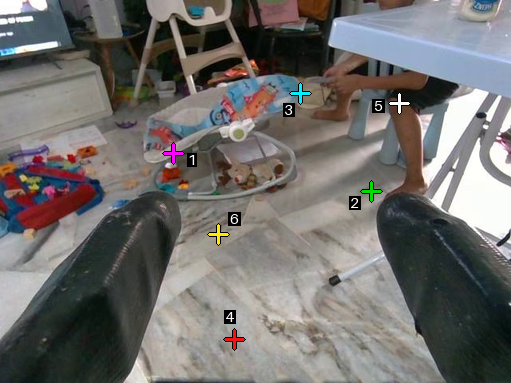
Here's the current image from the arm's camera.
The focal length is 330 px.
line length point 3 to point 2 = 51cm
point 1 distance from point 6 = 33cm
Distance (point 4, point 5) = 105cm
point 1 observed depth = 117cm
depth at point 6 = 116cm
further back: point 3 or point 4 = point 3
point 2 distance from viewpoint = 136cm
